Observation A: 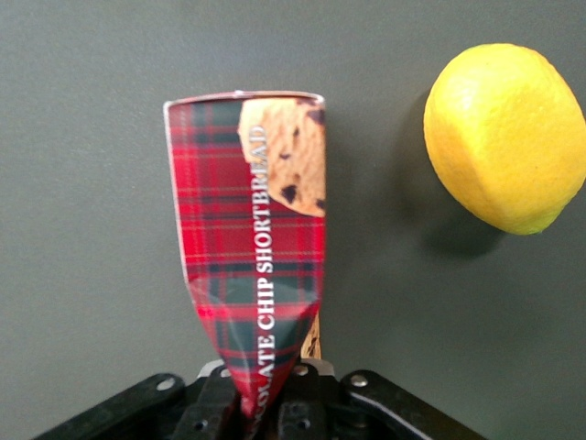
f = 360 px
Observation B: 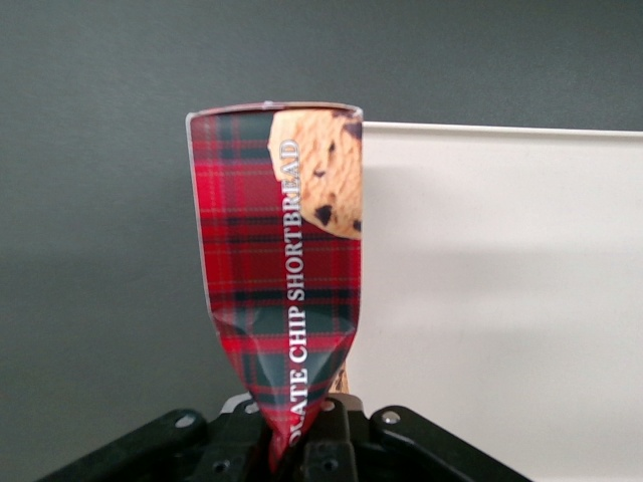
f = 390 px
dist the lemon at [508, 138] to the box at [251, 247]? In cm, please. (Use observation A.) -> ~10.3 centimetres
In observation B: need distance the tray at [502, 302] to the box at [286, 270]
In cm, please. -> ~24.3 centimetres
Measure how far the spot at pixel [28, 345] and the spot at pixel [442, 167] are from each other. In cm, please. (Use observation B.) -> ~31.0 centimetres
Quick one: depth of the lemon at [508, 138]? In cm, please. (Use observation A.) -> ~12.8 centimetres
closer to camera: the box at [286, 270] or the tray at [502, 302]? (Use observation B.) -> the box
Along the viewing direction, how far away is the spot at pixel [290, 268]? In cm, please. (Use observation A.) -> ~9.1 centimetres
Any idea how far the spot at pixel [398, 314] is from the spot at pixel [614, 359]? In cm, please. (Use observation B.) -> ~17.3 centimetres
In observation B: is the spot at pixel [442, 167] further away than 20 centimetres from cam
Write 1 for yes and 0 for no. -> 1
